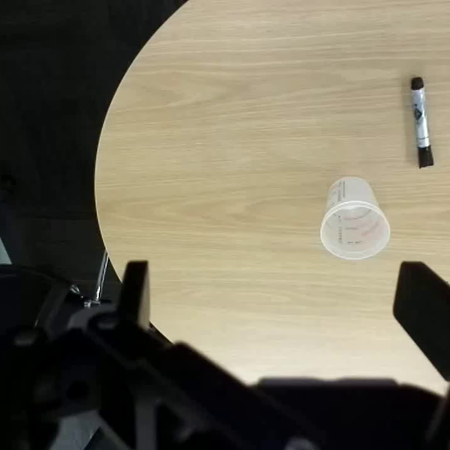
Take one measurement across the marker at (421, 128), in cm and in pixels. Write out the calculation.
True span ≈ 13.3 cm
Endpoints: (415, 76), (426, 167)
Apparent span = sqrt((426 - 415)^2 + (167 - 76)^2) = 92 px
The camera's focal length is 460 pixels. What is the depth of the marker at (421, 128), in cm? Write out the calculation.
Depth = focal length * true span / apparent span = 460 * 13.3 / 92 = 66.5 cm
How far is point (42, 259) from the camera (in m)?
2.020
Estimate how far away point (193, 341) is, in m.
1.029
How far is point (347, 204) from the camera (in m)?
0.613
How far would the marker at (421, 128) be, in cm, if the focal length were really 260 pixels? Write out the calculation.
Depth = focal length * true span / apparent span = 260 * 13.3 / 92 = 37.6 cm
